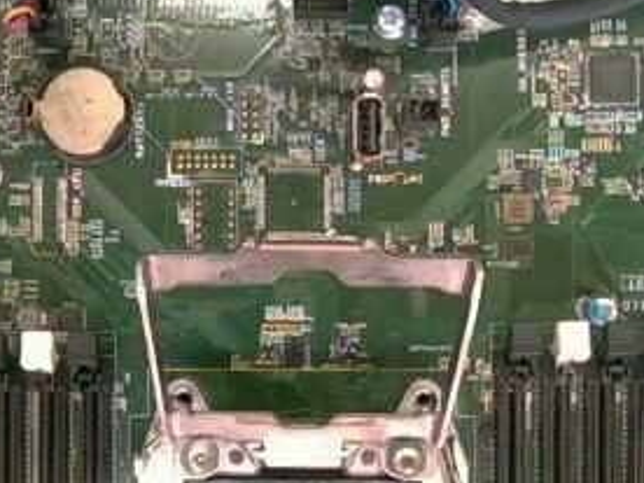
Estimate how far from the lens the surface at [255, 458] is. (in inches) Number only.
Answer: 7.9
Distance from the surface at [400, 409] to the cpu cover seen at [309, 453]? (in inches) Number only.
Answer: 0.9
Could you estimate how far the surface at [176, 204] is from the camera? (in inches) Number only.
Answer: 8.4
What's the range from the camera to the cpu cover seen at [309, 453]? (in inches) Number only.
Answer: 8.1
